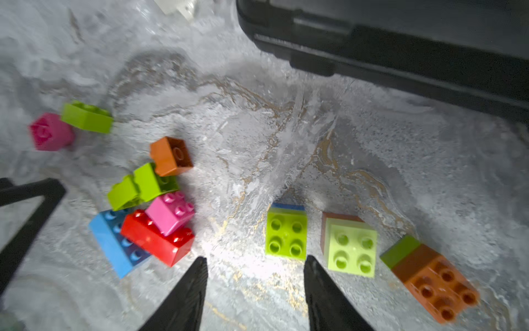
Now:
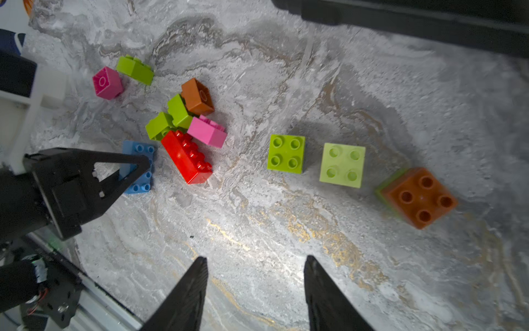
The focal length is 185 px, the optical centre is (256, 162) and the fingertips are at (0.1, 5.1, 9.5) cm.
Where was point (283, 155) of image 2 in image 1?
[283, 239]
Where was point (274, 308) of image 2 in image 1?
out of view
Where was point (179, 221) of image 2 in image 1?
[160, 298]
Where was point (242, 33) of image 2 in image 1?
[220, 75]
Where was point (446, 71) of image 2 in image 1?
[446, 130]
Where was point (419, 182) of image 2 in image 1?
[439, 274]
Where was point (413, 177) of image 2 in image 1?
[431, 267]
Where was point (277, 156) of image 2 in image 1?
[277, 240]
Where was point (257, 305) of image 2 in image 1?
out of view
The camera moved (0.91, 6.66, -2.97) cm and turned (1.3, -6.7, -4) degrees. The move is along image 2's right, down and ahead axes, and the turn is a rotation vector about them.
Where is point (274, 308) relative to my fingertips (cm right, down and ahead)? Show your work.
Match in image 1: out of view, so can't triangulate
Depth by eye: about 20.1 cm
Right of the camera: about 1.9 cm
Down from the camera: about 14.9 cm
From the fingertips = (right, down, depth) - fingertips = (1.9, 14.9, 20.1) - (0.1, 5.1, 9.5) = (1.8, 9.8, 10.6) cm
Between the fingers? no
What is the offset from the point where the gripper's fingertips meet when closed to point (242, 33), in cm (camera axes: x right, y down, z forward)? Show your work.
Match in image 1: (220, 75)
Lens distortion: small, but non-square pixels can throw off triangulation
Depth by eye: about 23.1 cm
Right of the camera: about -1.7 cm
Down from the camera: about -14.9 cm
From the fingertips = (right, down, depth) - fingertips = (-1.7, -14.9, 23.1) - (0.1, 5.1, 9.5) = (-1.8, -20.0, 13.6) cm
Between the fingers? no
